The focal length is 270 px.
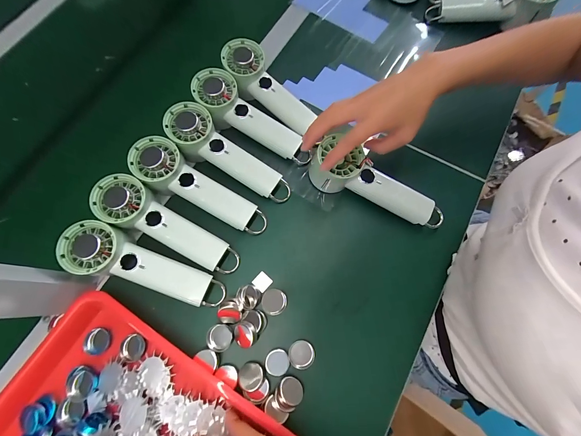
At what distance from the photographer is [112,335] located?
335 mm

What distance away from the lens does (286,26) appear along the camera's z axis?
514 mm

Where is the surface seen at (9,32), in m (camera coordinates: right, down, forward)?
(-1.017, -0.672, 0.962)

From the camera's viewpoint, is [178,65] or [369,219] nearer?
[369,219]

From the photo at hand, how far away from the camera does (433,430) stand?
2.966ft

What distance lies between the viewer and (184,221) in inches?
14.04

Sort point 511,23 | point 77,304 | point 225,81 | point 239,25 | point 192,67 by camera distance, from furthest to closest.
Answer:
point 192,67 > point 239,25 > point 511,23 > point 225,81 > point 77,304

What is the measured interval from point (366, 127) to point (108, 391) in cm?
42.4

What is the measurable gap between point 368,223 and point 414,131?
5.51 inches

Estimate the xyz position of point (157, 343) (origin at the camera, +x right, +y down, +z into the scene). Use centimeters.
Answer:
(-15.6, 14.8, 31.3)

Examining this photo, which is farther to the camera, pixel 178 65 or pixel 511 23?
pixel 178 65

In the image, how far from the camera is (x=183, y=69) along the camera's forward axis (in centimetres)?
105.9

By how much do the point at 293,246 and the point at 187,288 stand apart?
15.0 cm

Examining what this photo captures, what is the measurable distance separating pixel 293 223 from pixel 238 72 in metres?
0.244

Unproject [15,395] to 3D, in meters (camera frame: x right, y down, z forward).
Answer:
(-0.320, 0.207, 0.308)

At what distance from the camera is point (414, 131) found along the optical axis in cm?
31.4

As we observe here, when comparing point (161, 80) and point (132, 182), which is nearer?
point (132, 182)

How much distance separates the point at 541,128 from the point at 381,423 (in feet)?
4.147

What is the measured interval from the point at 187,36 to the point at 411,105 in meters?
0.899

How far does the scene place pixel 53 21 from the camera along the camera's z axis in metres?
1.021

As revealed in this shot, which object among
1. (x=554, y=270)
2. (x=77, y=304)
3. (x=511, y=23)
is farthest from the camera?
(x=511, y=23)

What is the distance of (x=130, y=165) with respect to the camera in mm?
341

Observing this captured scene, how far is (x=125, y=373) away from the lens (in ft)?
1.031
